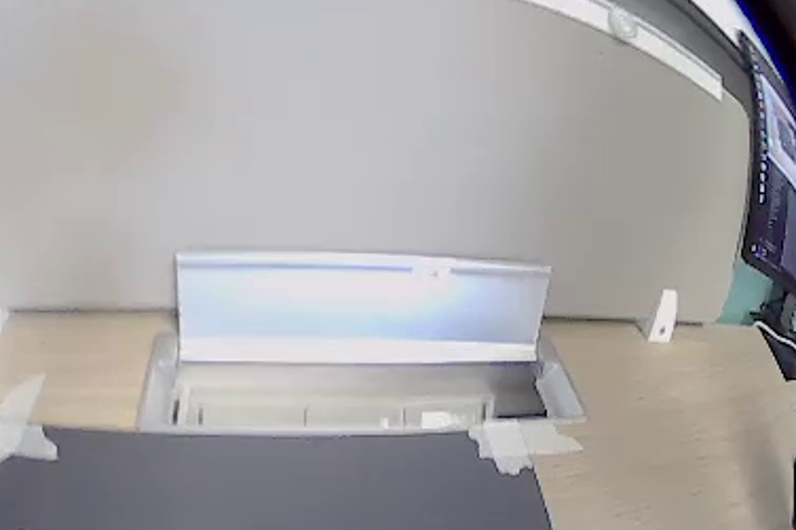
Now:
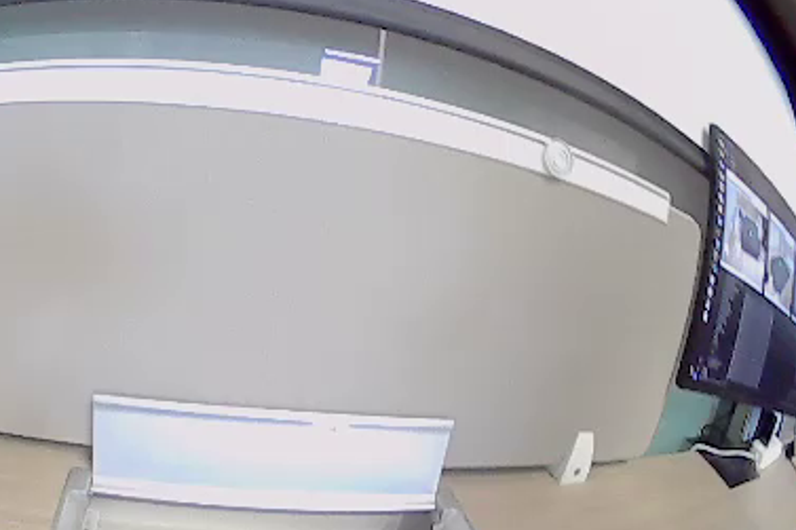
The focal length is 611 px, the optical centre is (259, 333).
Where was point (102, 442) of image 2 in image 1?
[188, 303]
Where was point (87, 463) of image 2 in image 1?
[173, 327]
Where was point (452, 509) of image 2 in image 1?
[553, 364]
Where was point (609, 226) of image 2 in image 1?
[676, 93]
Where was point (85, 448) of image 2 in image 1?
[170, 312]
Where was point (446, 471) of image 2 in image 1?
[545, 320]
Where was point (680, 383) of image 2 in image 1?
[745, 256]
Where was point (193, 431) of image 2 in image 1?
[285, 284]
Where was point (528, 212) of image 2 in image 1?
[604, 67]
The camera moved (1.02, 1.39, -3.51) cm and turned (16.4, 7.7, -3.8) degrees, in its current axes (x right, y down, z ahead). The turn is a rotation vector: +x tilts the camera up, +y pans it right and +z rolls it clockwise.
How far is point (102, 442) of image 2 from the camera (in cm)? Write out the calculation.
In image 1: (188, 303)
Lens distortion: too large to triangulate
Estimated depth ≈ 49.1 cm
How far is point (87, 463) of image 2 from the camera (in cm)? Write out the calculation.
In image 1: (173, 327)
Lens distortion: too large to triangulate
Estimated depth ≈ 51.7 cm
